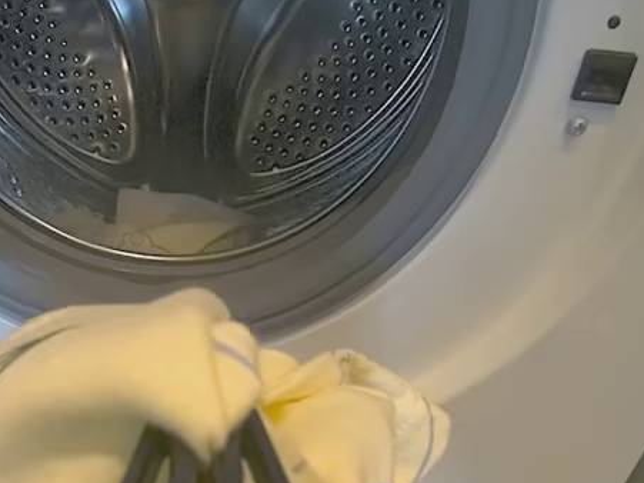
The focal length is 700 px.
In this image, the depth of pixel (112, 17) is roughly 365 mm.
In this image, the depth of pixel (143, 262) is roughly 400 mm.
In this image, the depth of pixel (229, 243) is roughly 400 mm.
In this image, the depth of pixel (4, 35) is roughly 367 mm.
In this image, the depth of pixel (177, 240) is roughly 408 mm.
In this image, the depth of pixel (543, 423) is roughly 416 mm.
